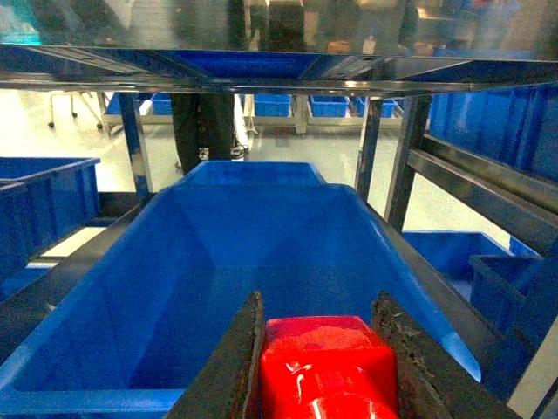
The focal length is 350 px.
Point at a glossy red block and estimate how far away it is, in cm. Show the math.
Location: (327, 367)
Edge pixels: (261, 367), (396, 367)
Span in the image = 396 - 261 = 135 px
True span ≈ 2.9 cm
Depth = focal length · true span / span in the image = 350 · 2.9 / 135 = 7.5 cm
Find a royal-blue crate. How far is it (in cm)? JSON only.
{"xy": [219, 263], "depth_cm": 66.3}
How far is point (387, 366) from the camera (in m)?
0.075
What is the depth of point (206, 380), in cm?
6.8
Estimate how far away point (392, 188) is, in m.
1.030
